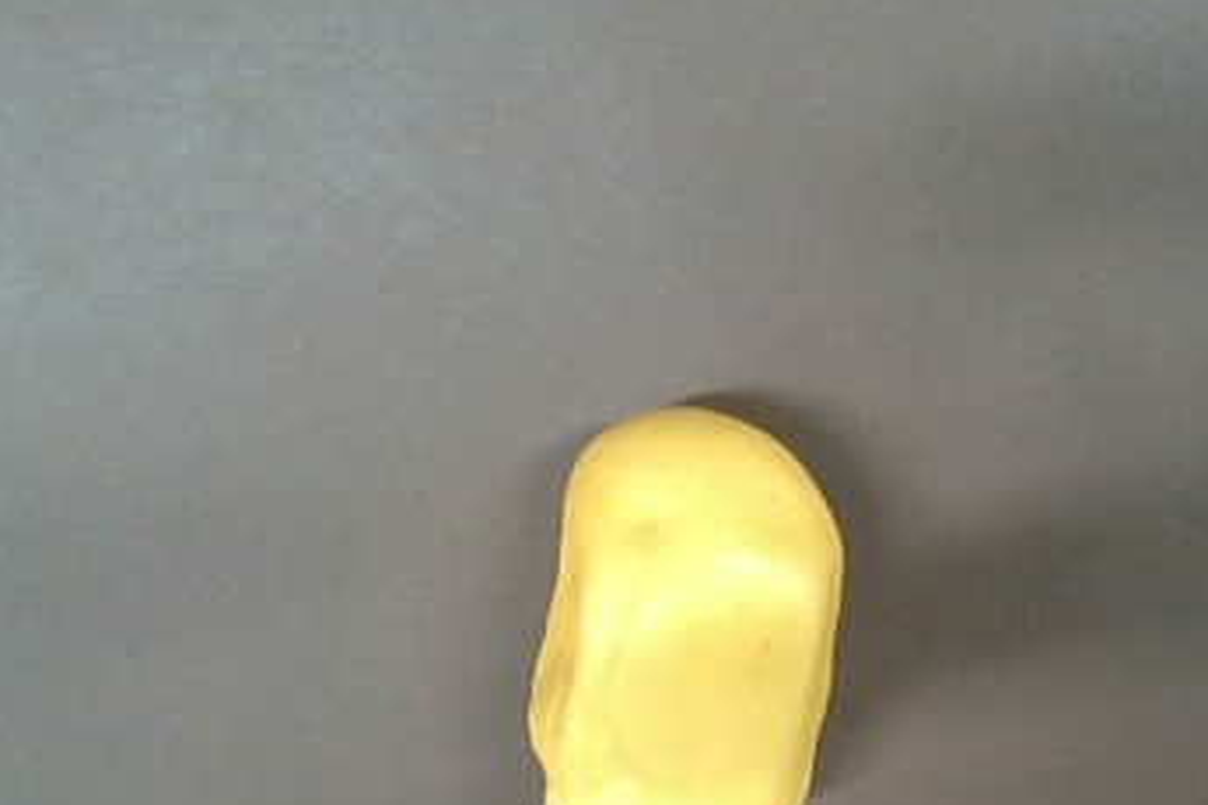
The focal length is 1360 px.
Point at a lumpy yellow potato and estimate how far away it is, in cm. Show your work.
Position in the image: (681, 698)
Edge pixels: (547, 623), (830, 670)
Span in pixels = sqrt((830 - 547)^2 + (670 - 623)^2) = 287 px
Actual span: about 6.0 cm
Depth = focal length * actual span / span in pixels = 1360 * 6.0 / 287 = 28.4 cm
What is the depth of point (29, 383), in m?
0.293
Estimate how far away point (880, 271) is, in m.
0.274
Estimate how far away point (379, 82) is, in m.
0.268
